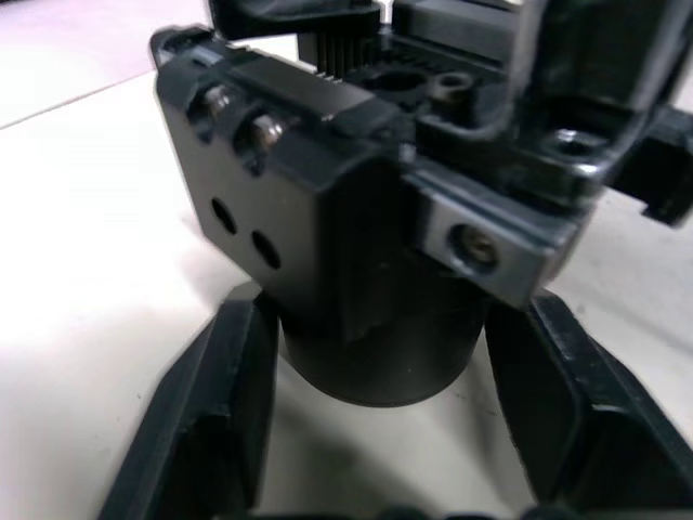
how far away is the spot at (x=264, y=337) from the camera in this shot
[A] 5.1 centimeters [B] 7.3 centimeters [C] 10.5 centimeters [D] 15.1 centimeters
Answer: [B]
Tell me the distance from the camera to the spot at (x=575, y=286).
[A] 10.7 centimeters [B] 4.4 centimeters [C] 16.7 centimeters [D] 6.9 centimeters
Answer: [A]
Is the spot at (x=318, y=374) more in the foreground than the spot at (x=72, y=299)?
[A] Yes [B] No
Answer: [A]
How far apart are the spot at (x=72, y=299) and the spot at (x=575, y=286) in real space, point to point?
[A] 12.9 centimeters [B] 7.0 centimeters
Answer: [A]
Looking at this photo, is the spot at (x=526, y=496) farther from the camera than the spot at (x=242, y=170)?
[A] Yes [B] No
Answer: [A]
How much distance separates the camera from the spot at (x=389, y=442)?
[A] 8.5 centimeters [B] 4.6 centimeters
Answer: [A]
